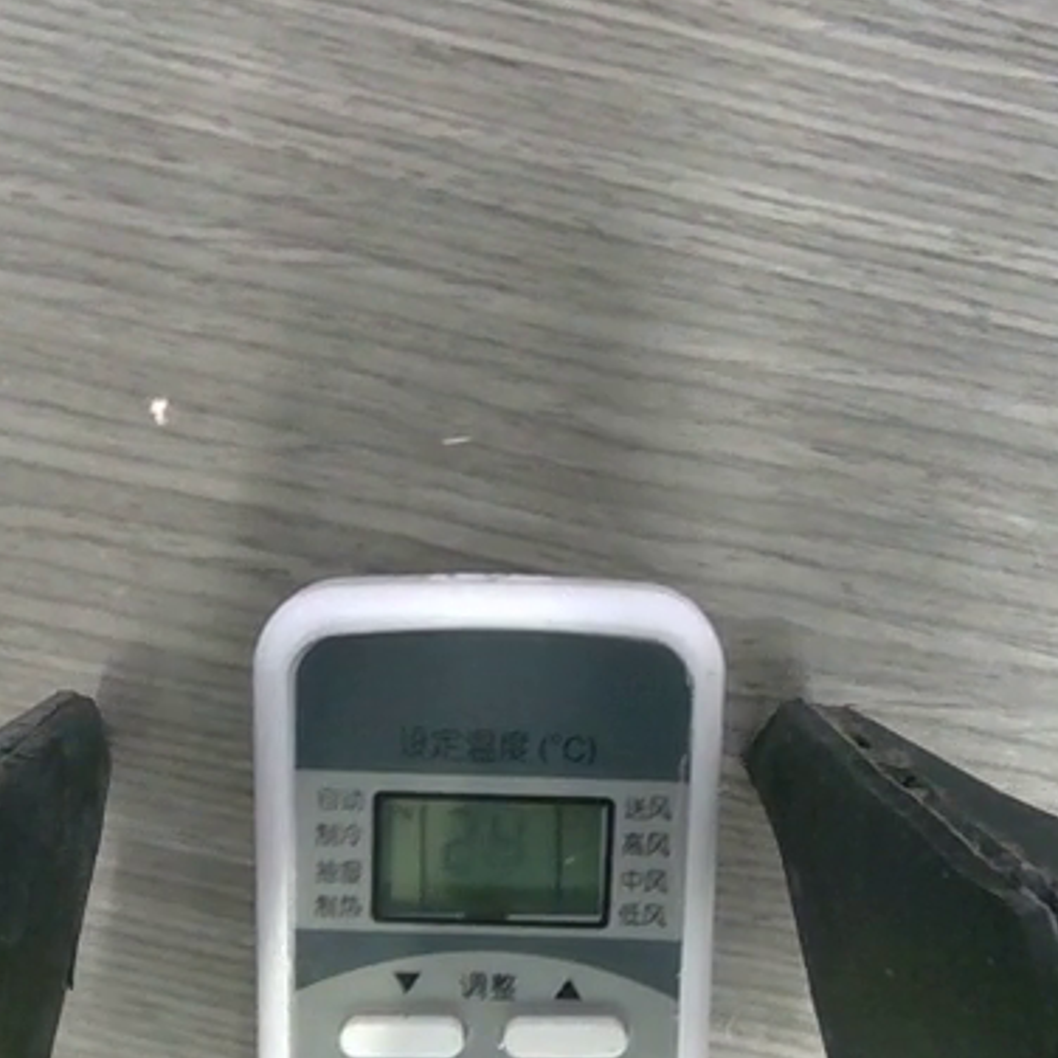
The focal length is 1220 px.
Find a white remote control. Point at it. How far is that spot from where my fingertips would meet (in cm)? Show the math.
Where the fingertips would meet: pixel (458, 738), depth: about 14.9 cm
White remote control: pixel (488, 710), depth: about 13.7 cm
Ahead = object depth - fingertip depth = 13.7 - 14.9 = -1.2 cm
Right of the fingertips: about 0.4 cm
Down from the fingertips: about -0.5 cm
Straight-line distance = sqrt(ahead^2 + right^2 + down^2) = sqrt((-1.2)^2 + 0.4^2 + (-0.5)^2) = 1.4 cm
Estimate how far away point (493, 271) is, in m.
0.148
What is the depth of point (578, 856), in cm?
13.9
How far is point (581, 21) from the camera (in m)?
0.145
